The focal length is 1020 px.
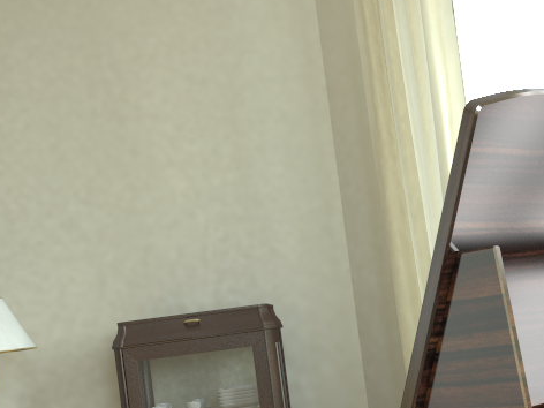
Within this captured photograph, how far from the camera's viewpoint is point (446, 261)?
2.37 ft

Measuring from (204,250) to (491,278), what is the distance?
408 cm

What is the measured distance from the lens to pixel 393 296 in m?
4.50

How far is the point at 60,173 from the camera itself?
15.9 ft

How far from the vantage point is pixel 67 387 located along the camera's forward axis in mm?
4733

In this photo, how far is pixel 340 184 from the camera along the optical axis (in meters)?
4.74

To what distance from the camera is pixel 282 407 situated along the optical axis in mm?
4148

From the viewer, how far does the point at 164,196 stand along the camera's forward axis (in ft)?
15.7

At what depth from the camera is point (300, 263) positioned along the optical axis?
472cm

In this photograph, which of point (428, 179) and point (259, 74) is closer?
point (428, 179)

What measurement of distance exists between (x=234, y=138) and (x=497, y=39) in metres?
1.27

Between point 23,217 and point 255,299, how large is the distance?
111cm

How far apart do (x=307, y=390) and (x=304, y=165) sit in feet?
3.40

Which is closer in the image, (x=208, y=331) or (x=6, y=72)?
(x=208, y=331)

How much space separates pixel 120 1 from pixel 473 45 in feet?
5.36

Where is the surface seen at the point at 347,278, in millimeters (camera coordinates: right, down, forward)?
(347, 341, 4698)

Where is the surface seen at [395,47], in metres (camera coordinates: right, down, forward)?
(0.52, -0.65, 4.28)

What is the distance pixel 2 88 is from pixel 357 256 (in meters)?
1.79

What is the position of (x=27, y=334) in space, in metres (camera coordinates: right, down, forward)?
(-1.01, 0.55, 4.35)

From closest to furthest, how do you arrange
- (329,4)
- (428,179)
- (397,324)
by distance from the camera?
(428,179) < (397,324) < (329,4)

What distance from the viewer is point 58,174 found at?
4848 millimetres

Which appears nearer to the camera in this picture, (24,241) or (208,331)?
(208,331)

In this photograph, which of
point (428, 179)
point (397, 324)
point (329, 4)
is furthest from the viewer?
point (329, 4)
